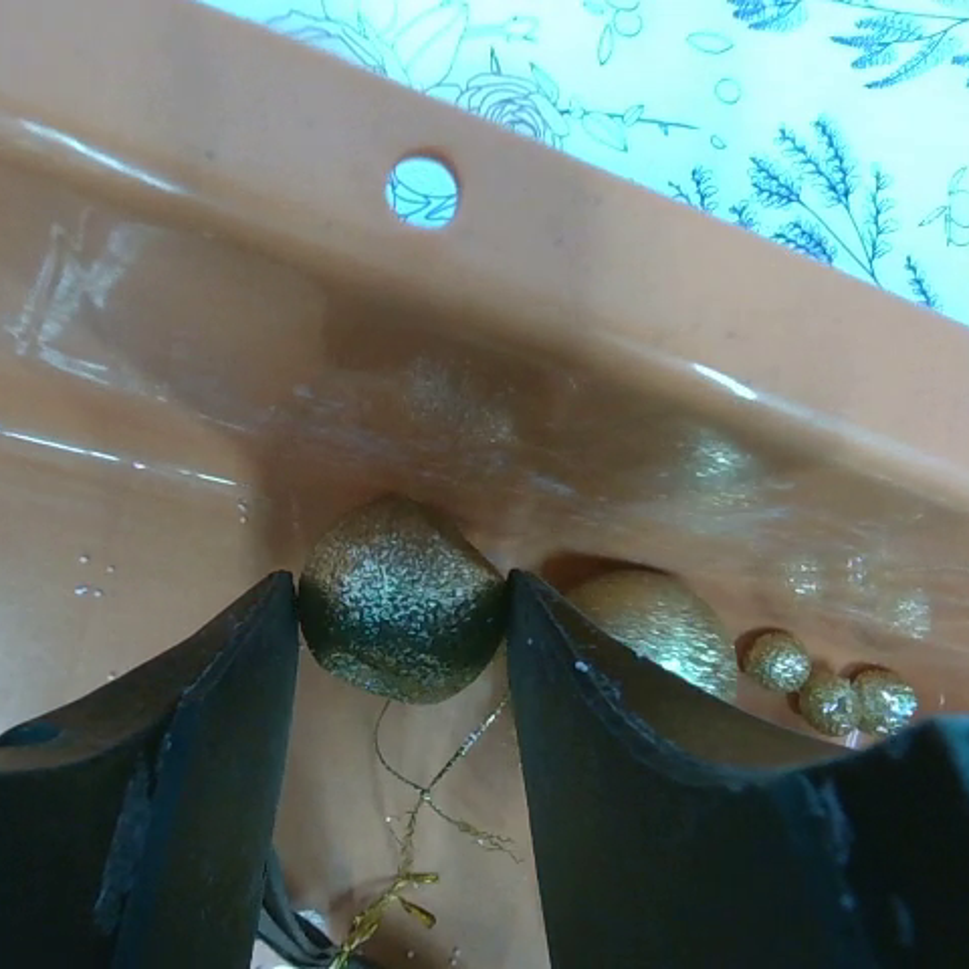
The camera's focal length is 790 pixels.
1. Quick one: depth of the glittery gold ornament at 776,661, in mm?
about 173 mm
2. what is distance of the gold glitter bauble at 400,600 to the camera
Answer in mm.
about 133 mm
3. Not the length, the width: how wide is the glittery gold ornament at 776,661, in mm?
about 14 mm
4. Not the length, the width: how wide is the gold glitter bauble at 400,600, in mm?
about 36 mm
